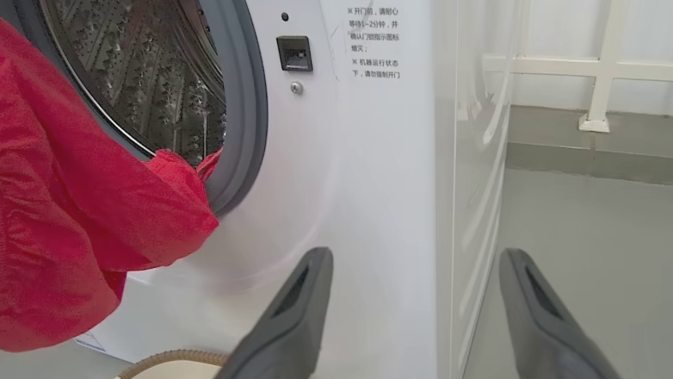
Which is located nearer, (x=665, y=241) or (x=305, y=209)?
(x=305, y=209)

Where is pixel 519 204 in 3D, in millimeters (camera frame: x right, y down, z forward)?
(375, 31, 822)

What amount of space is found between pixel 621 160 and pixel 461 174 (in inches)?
29.97

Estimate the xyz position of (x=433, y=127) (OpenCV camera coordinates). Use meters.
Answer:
(0.055, -0.035, 0.233)

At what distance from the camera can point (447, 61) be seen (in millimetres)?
230

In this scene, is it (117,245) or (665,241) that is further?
(665,241)

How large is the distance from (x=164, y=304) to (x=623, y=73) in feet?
3.142

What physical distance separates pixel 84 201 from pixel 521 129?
36.27 inches

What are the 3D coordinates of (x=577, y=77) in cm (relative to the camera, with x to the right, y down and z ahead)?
(55.2, -26.1, 89.7)

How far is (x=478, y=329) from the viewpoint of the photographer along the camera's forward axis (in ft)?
1.900

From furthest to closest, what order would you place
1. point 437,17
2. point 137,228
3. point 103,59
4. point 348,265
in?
point 103,59 > point 348,265 > point 137,228 > point 437,17

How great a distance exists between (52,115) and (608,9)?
38.70 inches

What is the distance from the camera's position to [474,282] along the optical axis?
18.26 inches

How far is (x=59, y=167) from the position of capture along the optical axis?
236 millimetres

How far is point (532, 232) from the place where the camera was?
2.430 feet

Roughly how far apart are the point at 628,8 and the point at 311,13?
902 millimetres

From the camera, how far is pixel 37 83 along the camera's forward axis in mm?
222

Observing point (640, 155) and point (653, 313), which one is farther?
point (640, 155)

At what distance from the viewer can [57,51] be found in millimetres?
475

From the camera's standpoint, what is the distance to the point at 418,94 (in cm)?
22.5

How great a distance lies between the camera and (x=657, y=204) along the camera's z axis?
758 mm

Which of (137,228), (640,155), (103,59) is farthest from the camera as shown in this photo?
(640,155)

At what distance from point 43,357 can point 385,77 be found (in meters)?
0.737
